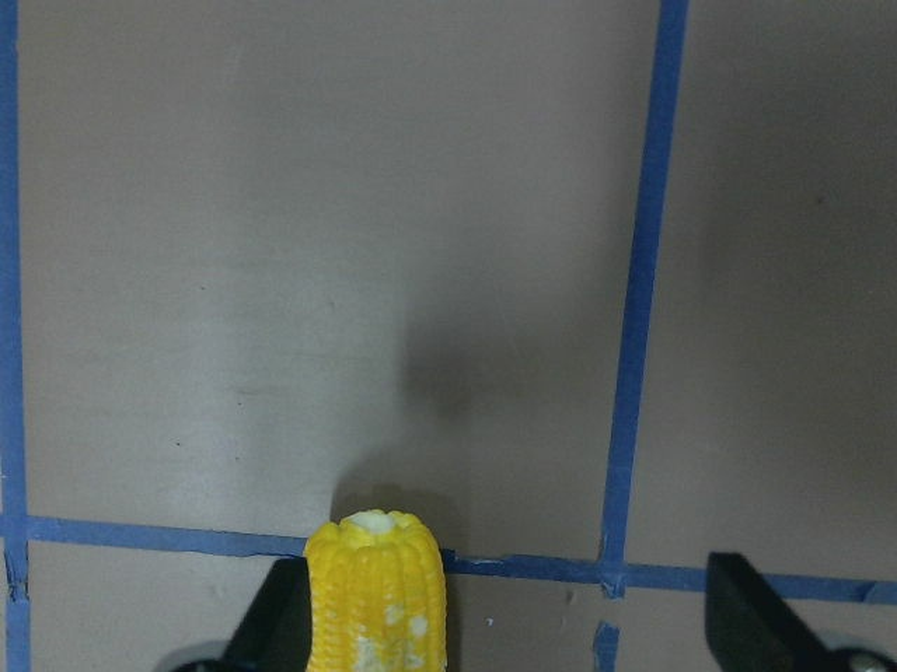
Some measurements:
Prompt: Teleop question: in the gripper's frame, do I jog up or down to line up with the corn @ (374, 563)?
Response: Down.

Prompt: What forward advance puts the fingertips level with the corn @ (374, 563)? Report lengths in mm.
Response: 51 mm.

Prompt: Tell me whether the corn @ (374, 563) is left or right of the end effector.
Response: Left.

